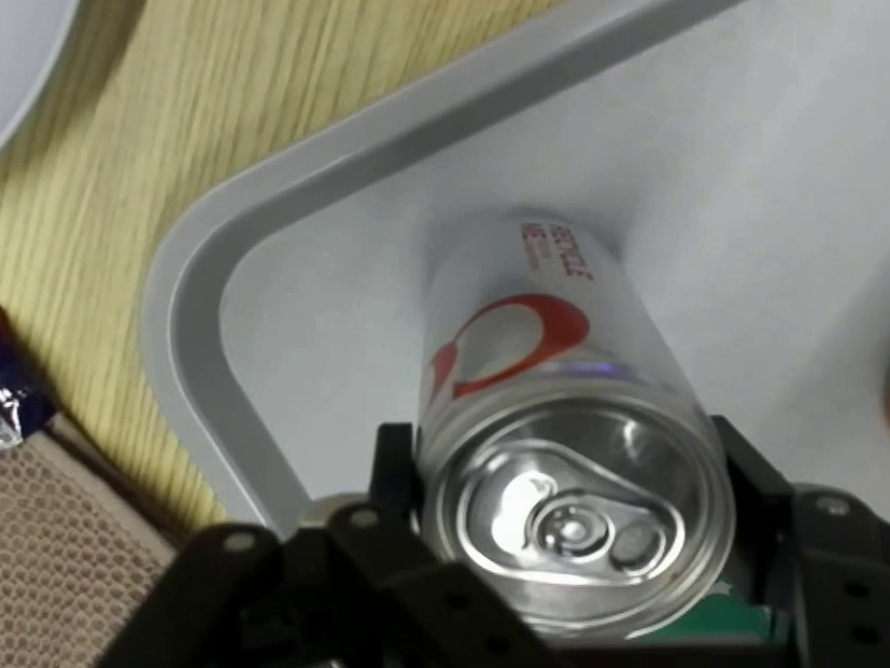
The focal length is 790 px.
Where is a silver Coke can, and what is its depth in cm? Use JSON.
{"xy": [569, 456], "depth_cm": 13.8}
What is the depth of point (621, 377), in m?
0.137
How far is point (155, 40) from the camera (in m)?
0.214
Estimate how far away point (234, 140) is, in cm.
22.4
